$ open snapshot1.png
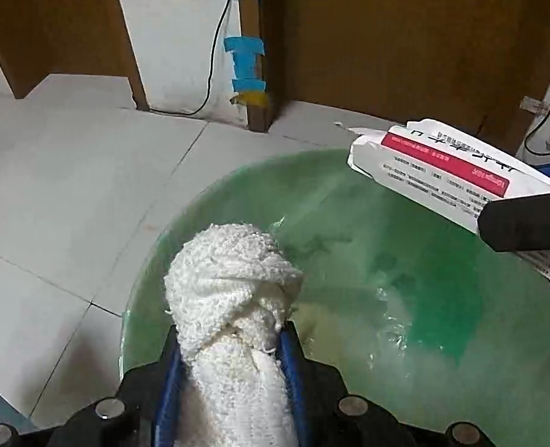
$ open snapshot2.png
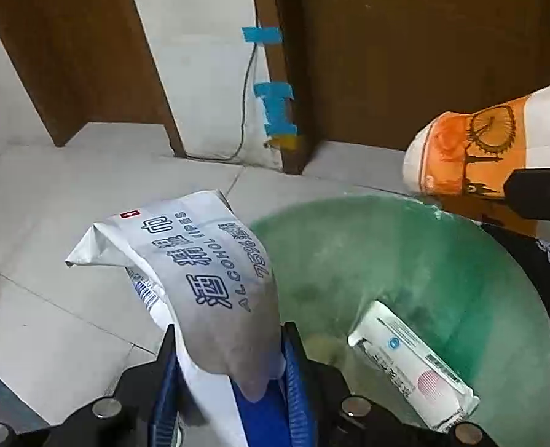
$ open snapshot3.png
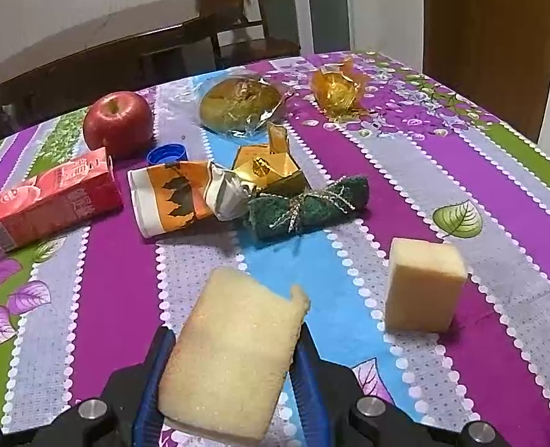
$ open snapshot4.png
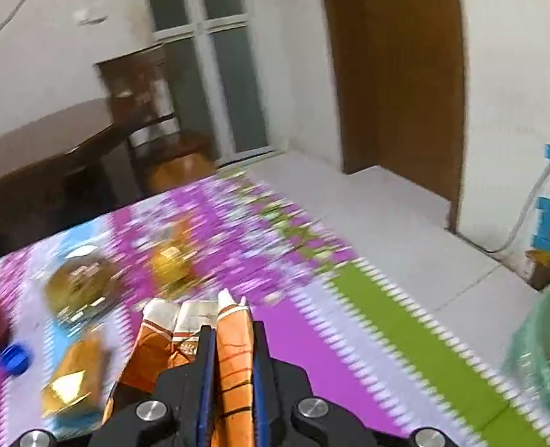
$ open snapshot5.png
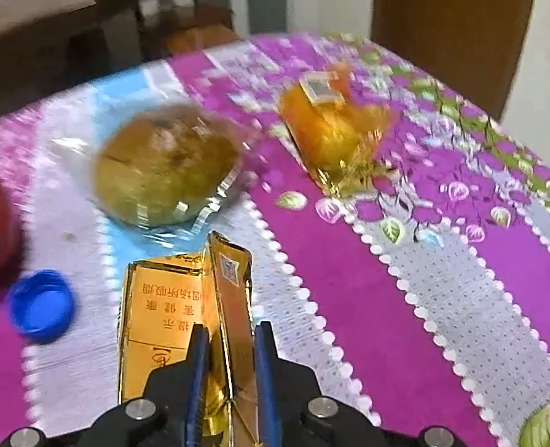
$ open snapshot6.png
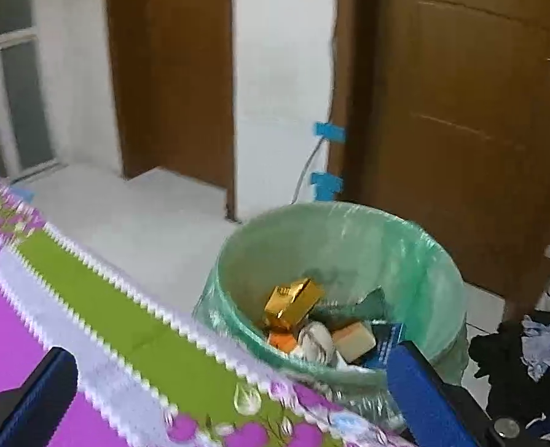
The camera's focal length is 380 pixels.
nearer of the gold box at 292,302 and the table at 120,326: the table
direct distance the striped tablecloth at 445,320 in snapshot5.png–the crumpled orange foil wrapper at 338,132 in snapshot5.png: 13.1 centimetres
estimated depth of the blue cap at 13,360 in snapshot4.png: 31.1 centimetres
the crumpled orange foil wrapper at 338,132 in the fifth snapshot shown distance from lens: 23.6 centimetres
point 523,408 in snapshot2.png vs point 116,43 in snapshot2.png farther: point 116,43 in snapshot2.png
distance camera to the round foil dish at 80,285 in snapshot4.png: 36.8 centimetres
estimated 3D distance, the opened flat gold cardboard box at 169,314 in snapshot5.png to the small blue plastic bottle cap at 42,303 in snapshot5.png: 9.8 centimetres
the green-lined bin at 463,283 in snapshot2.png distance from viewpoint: 25.7 centimetres
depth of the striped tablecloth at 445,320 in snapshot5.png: 17.3 centimetres
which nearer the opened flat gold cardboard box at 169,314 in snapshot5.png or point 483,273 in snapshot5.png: the opened flat gold cardboard box at 169,314 in snapshot5.png
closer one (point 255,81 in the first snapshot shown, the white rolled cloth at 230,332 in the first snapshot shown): the white rolled cloth at 230,332 in the first snapshot shown
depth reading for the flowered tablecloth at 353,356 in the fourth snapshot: 29.1 centimetres
